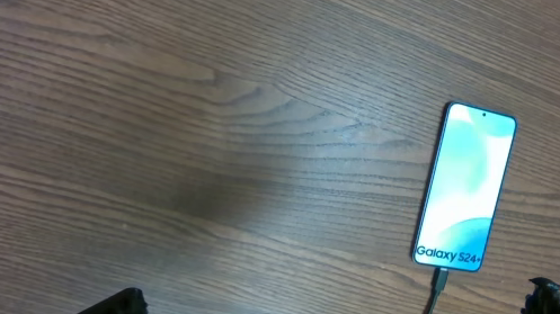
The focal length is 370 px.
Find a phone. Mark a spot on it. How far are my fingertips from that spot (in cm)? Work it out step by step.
Where the fingertips would meet: at (321, 309), depth ~ 9.5 cm
Phone: at (478, 129), depth ~ 34.1 cm
Ahead = object depth - fingertip depth = 34.1 - 9.5 = 24.6 cm
Right of the fingertips ~ 14.4 cm
Down from the fingertips ~ -8.0 cm
Distance = sqrt(ahead**2 + right**2 + down**2) = sqrt(24.6**2 + 14.4**2 + (-8.0)**2) = 29.6 cm
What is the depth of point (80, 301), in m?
0.30
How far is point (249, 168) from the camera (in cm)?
31.8
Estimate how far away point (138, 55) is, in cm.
29.0
